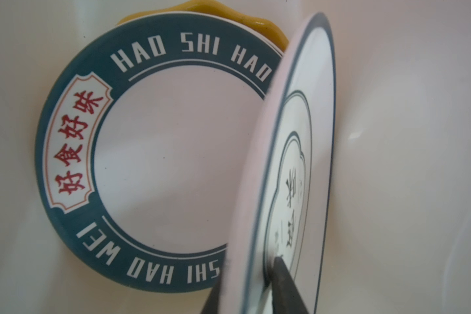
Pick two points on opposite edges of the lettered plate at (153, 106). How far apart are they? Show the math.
Physical size: about 16.5 cm
Edges: (107, 277), (182, 11)
Apparent size = sqrt((182 - 107)^2 + (277 - 11)^2) = 276 px
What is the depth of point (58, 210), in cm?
13.1
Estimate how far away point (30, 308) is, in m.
0.106
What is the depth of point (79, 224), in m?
0.138
